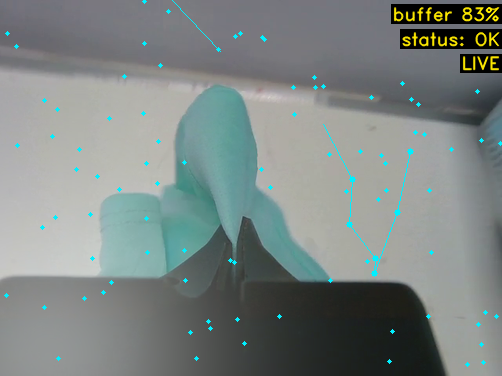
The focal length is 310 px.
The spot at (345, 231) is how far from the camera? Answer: 326 mm
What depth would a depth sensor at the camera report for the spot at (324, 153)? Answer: 353 mm
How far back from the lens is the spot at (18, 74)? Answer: 327 mm
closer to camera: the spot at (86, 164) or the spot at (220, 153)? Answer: the spot at (220, 153)
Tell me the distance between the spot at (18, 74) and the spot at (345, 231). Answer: 389 mm
